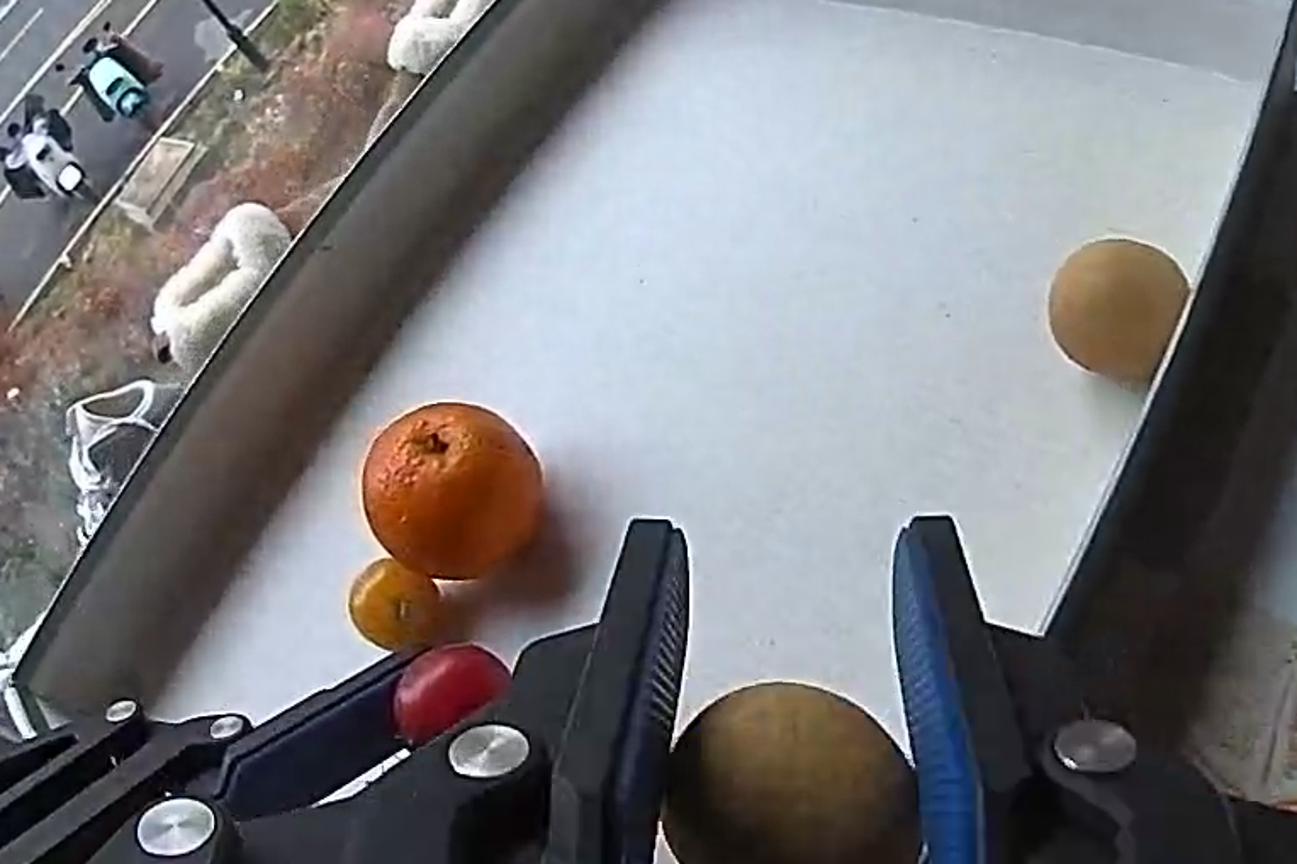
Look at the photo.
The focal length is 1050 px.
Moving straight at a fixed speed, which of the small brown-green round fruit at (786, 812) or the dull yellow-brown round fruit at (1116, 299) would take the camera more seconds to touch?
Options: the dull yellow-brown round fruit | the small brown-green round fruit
the dull yellow-brown round fruit
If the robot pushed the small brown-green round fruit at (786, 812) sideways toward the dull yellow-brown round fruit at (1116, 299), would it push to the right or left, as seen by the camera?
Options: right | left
right
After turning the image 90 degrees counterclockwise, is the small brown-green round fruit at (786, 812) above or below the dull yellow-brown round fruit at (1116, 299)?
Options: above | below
below
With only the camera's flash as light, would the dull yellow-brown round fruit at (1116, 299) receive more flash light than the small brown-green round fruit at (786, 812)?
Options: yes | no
no
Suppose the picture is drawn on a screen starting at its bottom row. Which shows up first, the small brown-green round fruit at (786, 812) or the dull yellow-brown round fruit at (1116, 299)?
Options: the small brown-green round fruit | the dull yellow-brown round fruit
the small brown-green round fruit
